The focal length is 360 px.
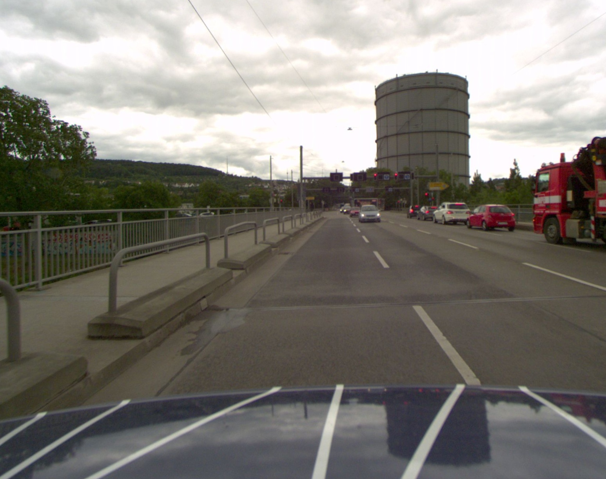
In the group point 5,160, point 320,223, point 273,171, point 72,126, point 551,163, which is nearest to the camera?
point 551,163

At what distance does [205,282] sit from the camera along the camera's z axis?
22.0ft

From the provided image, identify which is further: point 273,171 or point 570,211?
point 273,171

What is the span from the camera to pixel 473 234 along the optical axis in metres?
16.5

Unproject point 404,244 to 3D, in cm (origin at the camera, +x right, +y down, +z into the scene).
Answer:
(386, 20, 1308)

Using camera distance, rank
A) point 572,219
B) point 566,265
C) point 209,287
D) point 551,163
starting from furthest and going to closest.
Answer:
point 551,163 → point 572,219 → point 566,265 → point 209,287

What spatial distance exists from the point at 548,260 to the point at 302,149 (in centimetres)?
4419

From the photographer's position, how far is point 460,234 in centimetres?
1656

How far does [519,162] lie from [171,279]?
52027 millimetres

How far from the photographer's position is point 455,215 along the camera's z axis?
83.0 ft

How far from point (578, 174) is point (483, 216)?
28.1ft

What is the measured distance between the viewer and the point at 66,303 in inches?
249

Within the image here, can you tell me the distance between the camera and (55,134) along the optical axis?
186 ft

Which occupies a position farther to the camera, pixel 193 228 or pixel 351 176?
pixel 351 176

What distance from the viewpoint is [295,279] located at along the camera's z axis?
829 centimetres

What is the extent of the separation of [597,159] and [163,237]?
44.2 feet

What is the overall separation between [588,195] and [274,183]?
61186mm

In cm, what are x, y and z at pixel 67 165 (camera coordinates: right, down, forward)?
(-3526, -1142, 5758)

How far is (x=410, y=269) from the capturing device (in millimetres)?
8449

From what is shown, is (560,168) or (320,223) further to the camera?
(320,223)

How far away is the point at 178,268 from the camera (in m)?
9.20

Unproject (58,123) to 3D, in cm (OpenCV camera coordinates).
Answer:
(-3364, -1629, 5246)

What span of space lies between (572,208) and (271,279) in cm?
1057
